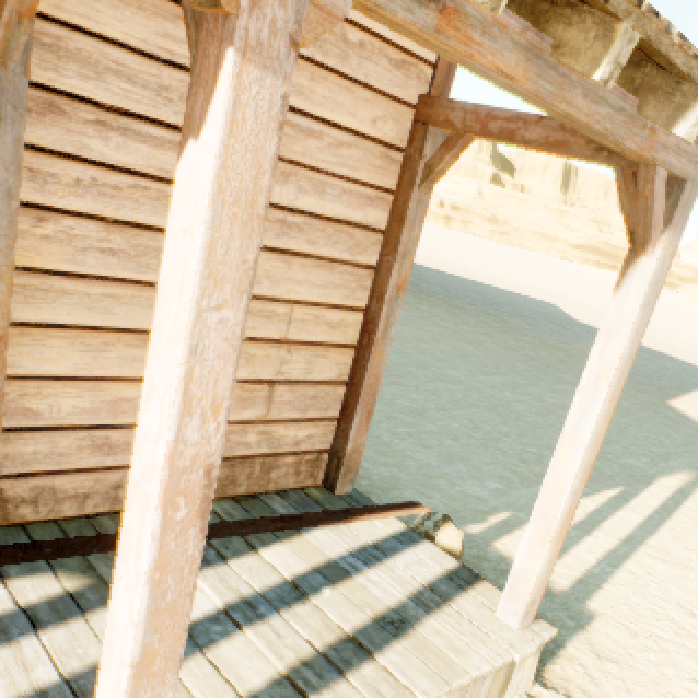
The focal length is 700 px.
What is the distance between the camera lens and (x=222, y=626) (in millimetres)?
3412

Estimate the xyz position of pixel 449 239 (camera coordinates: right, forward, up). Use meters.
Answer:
(9.95, 67.28, 10.07)

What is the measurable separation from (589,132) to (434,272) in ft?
89.4

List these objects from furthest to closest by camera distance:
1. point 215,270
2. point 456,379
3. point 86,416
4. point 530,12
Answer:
point 456,379 > point 86,416 > point 530,12 > point 215,270

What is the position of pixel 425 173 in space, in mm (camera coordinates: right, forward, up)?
(530, 4669, 1108)

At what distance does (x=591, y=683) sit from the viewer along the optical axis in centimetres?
419

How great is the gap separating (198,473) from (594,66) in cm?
178

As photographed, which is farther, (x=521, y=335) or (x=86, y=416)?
(x=521, y=335)

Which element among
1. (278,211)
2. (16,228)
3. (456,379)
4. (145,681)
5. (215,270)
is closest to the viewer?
(215,270)

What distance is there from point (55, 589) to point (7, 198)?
1777mm

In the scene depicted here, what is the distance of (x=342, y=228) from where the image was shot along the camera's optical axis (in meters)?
4.65

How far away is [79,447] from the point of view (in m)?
4.04

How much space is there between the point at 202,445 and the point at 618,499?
693cm

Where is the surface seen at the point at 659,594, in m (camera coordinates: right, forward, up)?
(2.74, 5.64, -2.16)

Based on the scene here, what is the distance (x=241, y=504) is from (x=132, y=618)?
2.62 metres

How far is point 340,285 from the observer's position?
479 centimetres

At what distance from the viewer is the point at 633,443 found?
1053 cm

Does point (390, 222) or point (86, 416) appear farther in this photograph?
point (390, 222)

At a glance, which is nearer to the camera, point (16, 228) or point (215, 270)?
point (215, 270)

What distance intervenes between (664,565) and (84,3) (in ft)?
20.2

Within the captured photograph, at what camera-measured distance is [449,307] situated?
2042 cm

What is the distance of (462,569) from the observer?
14.6 ft

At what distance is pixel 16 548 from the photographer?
12.1ft
